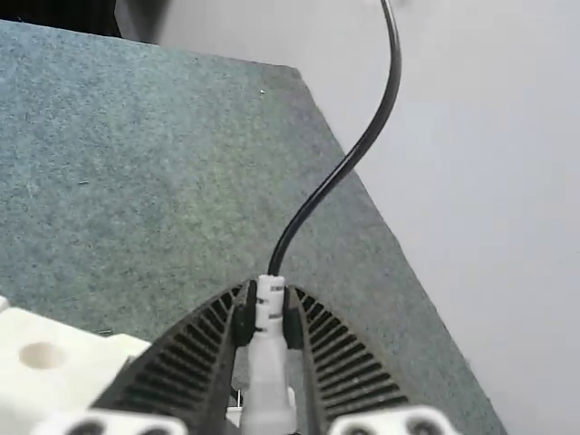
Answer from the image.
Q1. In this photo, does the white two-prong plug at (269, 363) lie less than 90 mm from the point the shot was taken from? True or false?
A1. false

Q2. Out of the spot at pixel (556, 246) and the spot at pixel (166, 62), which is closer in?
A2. the spot at pixel (556, 246)

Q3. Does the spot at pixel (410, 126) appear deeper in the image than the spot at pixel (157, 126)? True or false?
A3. true

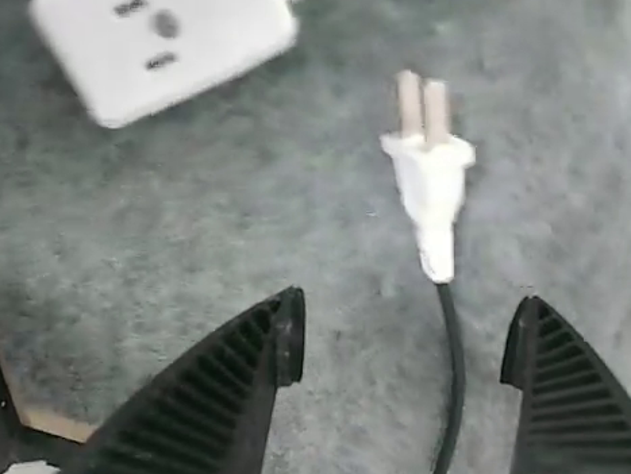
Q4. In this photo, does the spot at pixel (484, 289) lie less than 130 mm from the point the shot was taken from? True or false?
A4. false

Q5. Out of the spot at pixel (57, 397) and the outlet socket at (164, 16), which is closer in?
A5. the outlet socket at (164, 16)

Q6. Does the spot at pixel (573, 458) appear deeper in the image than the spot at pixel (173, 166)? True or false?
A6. false

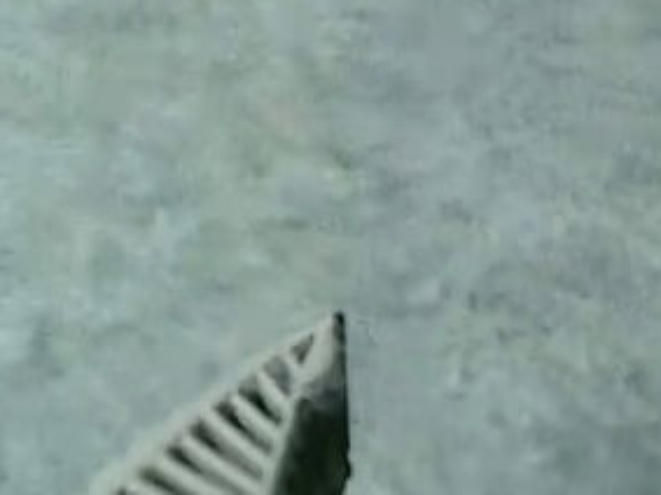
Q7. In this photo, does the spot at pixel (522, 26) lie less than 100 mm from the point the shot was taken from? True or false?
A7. false

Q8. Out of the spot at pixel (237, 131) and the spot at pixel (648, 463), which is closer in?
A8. the spot at pixel (648, 463)

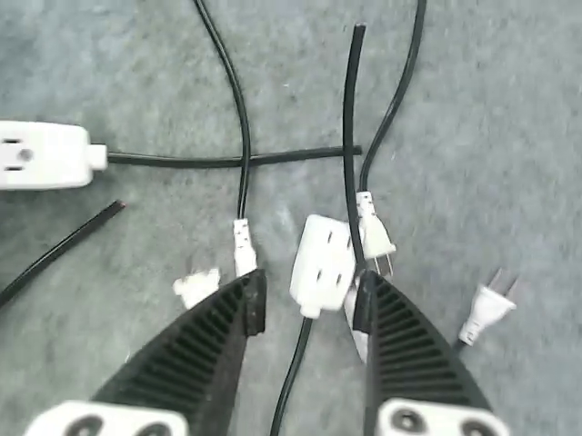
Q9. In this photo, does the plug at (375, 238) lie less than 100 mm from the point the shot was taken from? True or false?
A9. false

